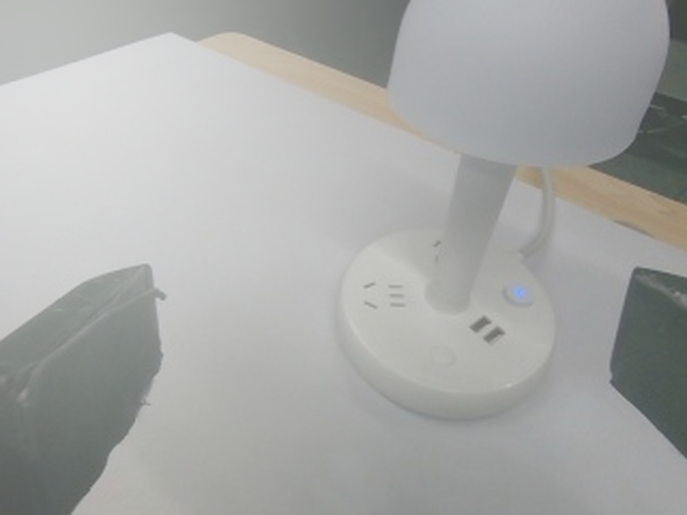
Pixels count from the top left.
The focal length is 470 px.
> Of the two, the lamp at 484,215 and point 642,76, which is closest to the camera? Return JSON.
{"estimate": "point 642,76"}
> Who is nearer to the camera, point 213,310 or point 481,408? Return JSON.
{"estimate": "point 481,408"}
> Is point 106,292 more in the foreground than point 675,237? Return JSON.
{"estimate": true}
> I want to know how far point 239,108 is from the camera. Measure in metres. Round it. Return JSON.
{"estimate_m": 0.45}
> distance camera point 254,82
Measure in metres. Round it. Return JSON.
{"estimate_m": 0.49}
